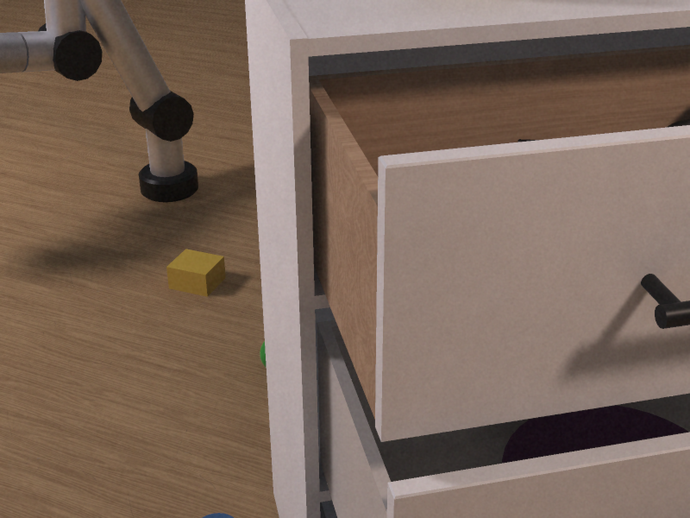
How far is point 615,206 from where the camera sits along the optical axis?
1.441 feet

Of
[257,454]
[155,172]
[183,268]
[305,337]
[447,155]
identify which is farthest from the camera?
[155,172]

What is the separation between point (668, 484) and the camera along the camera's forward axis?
0.50 metres

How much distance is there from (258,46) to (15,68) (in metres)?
0.73

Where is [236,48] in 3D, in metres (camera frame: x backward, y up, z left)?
(-2.108, 0.458, 0.236)

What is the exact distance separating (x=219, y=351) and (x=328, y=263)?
1.879 ft

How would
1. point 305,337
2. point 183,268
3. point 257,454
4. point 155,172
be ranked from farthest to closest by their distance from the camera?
point 155,172 → point 183,268 → point 257,454 → point 305,337

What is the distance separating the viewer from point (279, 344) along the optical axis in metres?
0.73

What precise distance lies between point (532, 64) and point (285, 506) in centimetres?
43.6

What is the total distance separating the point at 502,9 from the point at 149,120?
91.2cm

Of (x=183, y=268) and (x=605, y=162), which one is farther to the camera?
(x=183, y=268)

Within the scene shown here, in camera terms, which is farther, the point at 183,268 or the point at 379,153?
the point at 183,268

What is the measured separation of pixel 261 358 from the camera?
3.521ft

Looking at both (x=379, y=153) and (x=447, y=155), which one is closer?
(x=447, y=155)

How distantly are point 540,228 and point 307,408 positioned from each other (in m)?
0.26

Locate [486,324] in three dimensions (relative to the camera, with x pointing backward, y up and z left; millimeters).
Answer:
(-456, -31, -67)

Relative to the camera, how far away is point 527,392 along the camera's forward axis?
483 mm

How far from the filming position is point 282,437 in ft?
2.57

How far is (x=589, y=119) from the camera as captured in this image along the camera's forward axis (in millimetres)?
636

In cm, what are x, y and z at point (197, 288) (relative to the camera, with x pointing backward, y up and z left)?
(-122.7, -3.8, 18.7)

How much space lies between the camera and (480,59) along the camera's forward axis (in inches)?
29.53

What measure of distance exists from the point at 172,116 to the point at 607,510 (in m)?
1.04

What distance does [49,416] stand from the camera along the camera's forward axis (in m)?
1.02
